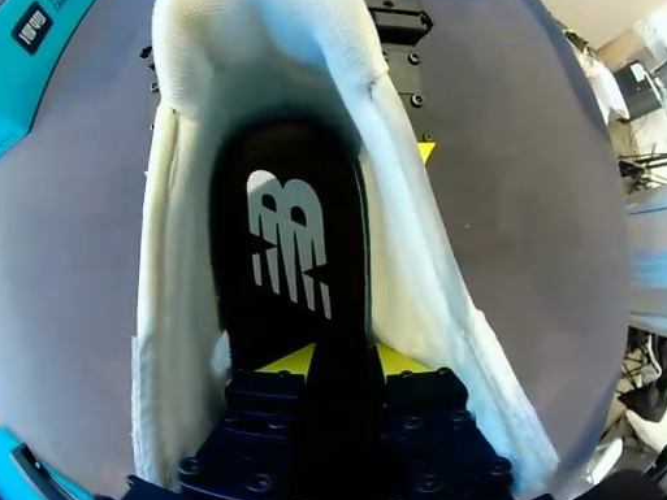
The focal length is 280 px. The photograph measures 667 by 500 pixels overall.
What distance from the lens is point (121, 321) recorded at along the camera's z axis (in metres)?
0.133

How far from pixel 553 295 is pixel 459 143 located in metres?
0.133

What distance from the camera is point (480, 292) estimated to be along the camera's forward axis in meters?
0.150

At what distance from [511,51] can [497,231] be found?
18.3 cm

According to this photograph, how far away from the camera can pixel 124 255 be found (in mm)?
135

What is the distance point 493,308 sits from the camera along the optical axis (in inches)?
5.93

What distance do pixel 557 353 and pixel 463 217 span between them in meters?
0.146

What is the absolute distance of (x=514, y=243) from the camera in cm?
15.4

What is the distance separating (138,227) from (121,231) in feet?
0.049

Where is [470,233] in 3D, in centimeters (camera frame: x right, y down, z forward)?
(8.2, -1.0, 15.2)

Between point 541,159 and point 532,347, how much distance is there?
0.144 metres

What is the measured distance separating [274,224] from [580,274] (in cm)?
23.6

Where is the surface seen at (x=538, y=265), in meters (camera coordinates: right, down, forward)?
(0.145, 0.013, 0.155)

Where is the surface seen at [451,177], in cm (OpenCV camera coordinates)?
(7.2, -4.4, 15.2)

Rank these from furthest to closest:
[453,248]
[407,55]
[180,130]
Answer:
[453,248], [407,55], [180,130]

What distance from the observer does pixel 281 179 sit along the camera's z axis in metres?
0.101

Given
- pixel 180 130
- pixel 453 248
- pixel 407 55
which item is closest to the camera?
pixel 180 130

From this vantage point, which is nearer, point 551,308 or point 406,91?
point 406,91

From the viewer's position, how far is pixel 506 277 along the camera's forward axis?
15.2cm

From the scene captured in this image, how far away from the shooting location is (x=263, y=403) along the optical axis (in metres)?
0.073

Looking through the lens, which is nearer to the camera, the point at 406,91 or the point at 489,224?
the point at 406,91

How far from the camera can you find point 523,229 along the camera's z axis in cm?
15.5

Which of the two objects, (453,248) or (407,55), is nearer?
(407,55)
